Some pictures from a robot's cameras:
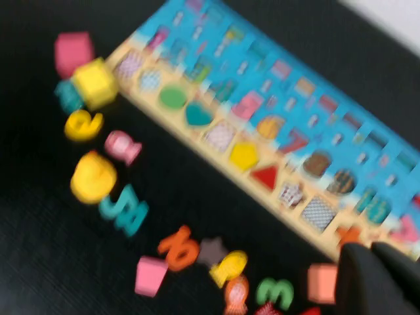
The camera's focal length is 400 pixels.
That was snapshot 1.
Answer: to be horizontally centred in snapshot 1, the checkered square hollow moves left.
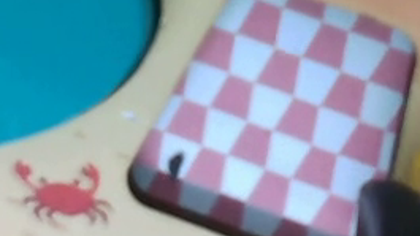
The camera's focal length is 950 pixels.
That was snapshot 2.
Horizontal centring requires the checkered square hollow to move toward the left.
